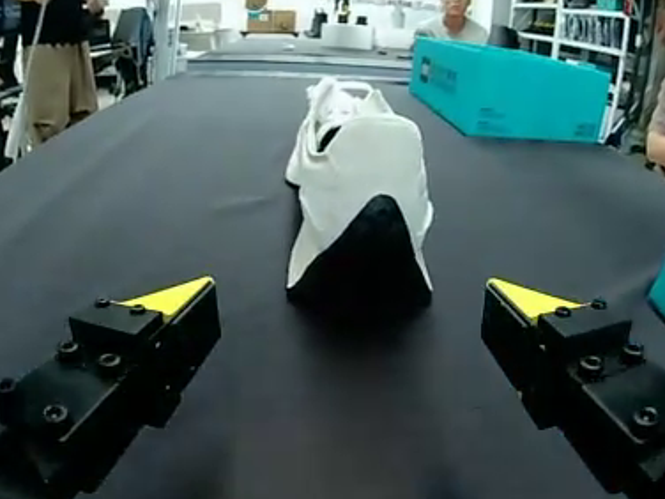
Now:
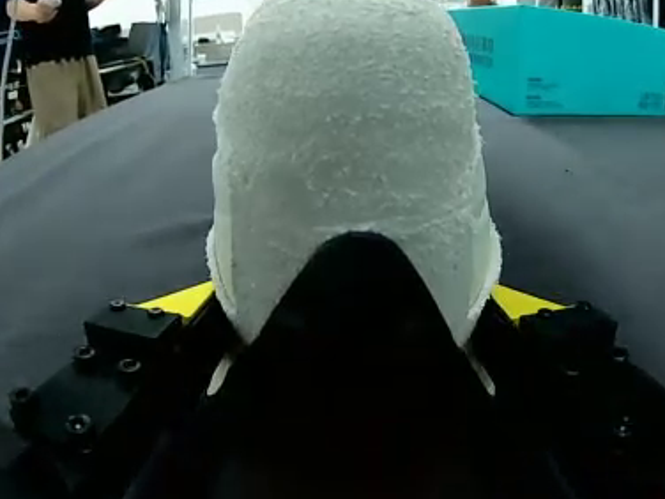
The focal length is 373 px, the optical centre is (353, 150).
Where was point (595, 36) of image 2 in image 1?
[543, 76]
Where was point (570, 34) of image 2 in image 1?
[522, 73]
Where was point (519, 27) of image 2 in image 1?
[479, 64]
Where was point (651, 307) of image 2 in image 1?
[533, 267]
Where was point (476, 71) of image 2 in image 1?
[439, 97]
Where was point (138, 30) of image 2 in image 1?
[126, 17]
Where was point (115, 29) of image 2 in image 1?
[100, 11]
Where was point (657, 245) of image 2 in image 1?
[549, 235]
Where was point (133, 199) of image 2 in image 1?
[192, 184]
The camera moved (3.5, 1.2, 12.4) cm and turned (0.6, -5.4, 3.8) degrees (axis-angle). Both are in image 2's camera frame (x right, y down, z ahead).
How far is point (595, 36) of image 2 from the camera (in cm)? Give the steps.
Match in image 1: (543, 76)
Lens distortion: too large to triangulate
Depth by eye ≈ 39.7 cm
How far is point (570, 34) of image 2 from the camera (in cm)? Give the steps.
Match in image 1: (522, 73)
Lens distortion: too large to triangulate
Depth by eye ≈ 39.6 cm
